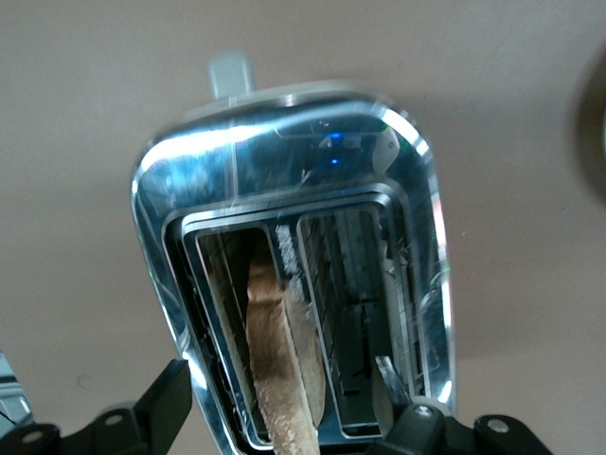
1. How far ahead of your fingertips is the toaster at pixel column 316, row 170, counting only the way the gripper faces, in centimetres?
0.7 cm
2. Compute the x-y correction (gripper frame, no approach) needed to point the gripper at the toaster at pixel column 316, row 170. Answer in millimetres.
right: 15 mm and up: 89 mm
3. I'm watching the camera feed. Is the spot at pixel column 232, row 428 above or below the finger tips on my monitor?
below
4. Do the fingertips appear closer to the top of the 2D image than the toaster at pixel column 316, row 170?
no
